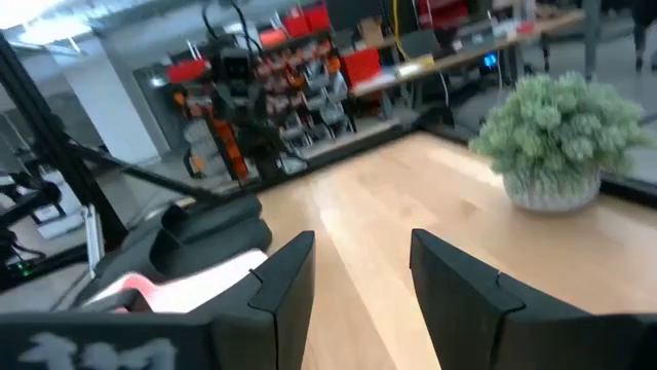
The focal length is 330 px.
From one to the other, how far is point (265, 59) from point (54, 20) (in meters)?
3.833

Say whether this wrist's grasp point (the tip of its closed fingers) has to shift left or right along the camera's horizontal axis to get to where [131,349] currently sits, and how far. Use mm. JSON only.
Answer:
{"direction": "left", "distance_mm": 32}

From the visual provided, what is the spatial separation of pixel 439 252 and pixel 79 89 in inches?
223.69

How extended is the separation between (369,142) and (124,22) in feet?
16.439

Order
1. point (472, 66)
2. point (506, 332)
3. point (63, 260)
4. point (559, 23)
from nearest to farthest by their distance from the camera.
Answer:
point (506, 332), point (63, 260), point (559, 23), point (472, 66)

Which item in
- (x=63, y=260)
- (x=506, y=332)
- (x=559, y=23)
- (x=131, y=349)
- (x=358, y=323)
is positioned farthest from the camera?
(x=559, y=23)

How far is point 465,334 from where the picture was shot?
0.233ft

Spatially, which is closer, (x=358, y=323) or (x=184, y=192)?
(x=358, y=323)

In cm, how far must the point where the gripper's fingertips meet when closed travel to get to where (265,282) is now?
4.7

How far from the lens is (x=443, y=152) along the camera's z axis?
63.2cm

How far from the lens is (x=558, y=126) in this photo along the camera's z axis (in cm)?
30.9

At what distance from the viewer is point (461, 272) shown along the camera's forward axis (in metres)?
0.073

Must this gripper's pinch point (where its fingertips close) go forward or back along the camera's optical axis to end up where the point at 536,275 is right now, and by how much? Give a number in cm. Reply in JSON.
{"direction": "forward", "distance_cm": 19.2}

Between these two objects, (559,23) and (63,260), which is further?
(559,23)

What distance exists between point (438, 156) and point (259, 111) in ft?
1.116

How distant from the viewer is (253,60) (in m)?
0.583

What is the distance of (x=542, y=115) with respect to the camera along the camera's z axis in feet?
1.009

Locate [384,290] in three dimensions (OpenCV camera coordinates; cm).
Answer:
(5.8, 10.9, 35.0)

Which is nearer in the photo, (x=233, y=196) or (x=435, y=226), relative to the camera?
(x=435, y=226)

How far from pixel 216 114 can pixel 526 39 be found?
8.504 ft

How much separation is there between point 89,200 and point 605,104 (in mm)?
838

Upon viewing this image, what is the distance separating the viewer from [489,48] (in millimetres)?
2322

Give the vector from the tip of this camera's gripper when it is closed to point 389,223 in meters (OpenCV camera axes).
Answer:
(0.074, 0.033, 0.356)

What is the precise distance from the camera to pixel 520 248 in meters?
0.339

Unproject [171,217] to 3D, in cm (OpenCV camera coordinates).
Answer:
(-22.3, 4.3, 46.7)

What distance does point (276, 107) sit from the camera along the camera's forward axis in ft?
2.015

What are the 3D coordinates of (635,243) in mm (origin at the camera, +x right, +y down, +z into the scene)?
(277, 51, 297)
